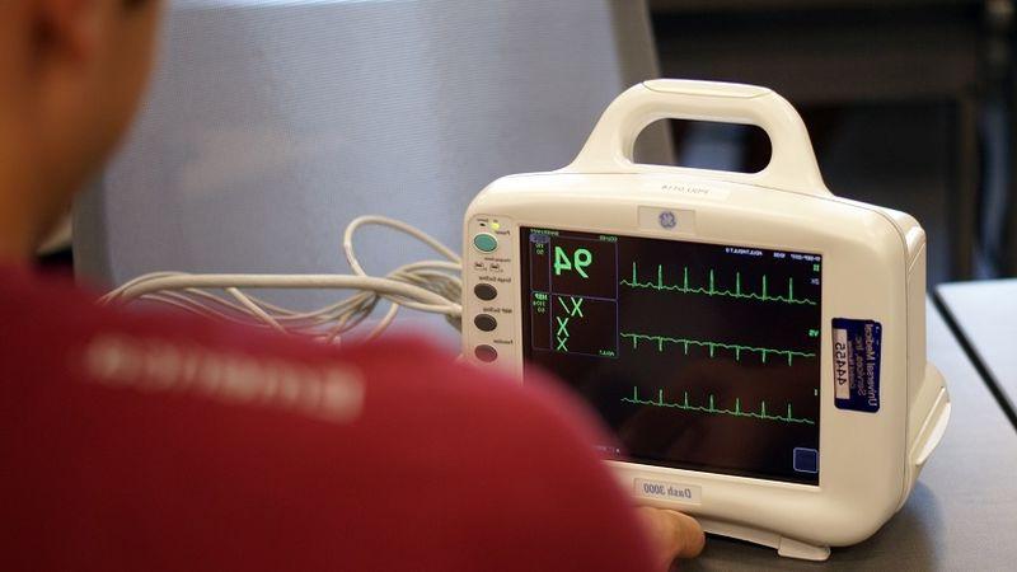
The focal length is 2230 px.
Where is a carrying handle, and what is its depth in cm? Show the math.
Location: (715, 109)
Opposite edges: (598, 122), (809, 140)
Apparent span = √((809 − 598)² + (140 − 122)²) = 212 px
Real span ≈ 11.7 cm
Distance = focal length × real span ÷ apparent span = 2230 × 11.7 ÷ 212 = 123.1 cm
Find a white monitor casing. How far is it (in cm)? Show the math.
Location: (753, 221)
Opposite edges: (585, 149), (917, 477)
Apparent span = √((917 − 585)² + (477 − 149)²) = 467 px
Real span ≈ 25.0 cm
Distance = focal length × real span ÷ apparent span = 2230 × 25.0 ÷ 467 = 119.4 cm
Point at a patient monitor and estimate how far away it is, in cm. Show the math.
Location: (718, 320)
Opposite edges: (512, 176), (917, 473)
Apparent span = √((917 − 512)² + (473 − 176)²) = 502 px
Real span ≈ 27.0 cm
Distance = focal length × real span ÷ apparent span = 2230 × 27.0 ÷ 502 = 119.9 cm
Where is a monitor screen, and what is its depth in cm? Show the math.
Location: (683, 347)
Opposite edges: (523, 266), (818, 416)
Apparent span = √((818 − 523)² + (416 − 266)²) = 331 px
Real span ≈ 17.8 cm
Distance = focal length × real span ÷ apparent span = 2230 × 17.8 ÷ 331 = 119.9 cm
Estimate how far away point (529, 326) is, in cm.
123.6
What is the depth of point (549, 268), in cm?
122.0
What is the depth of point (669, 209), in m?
1.177
